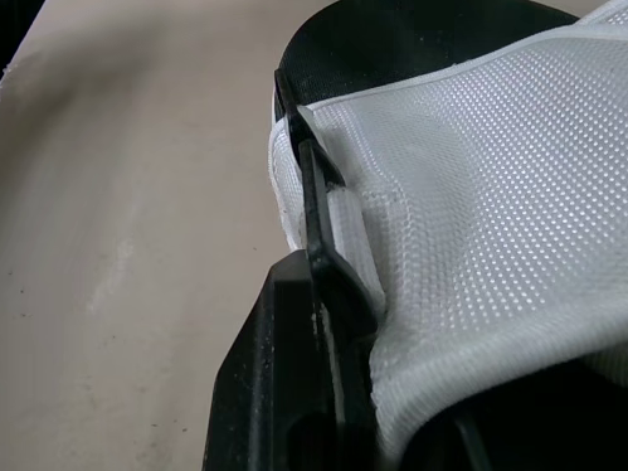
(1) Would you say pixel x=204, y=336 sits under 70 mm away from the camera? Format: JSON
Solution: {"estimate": false}
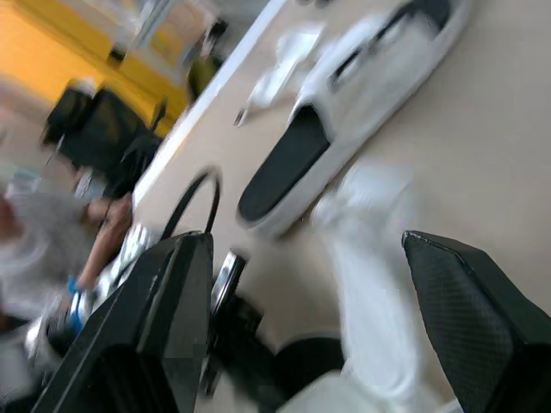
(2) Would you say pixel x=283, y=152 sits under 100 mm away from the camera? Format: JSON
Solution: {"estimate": false}
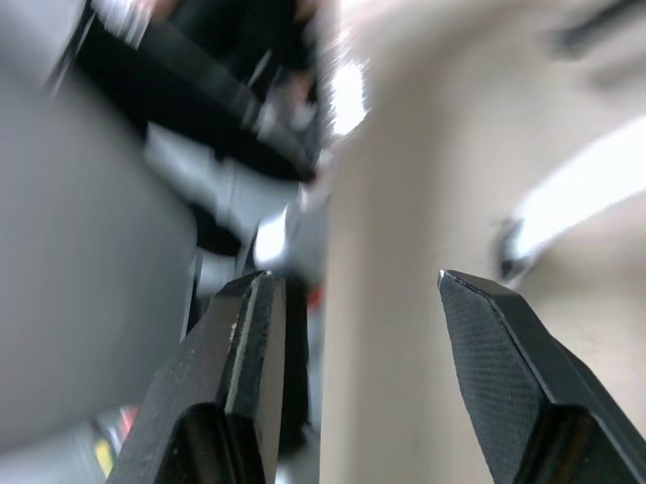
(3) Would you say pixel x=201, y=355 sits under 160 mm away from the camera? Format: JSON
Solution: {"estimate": true}
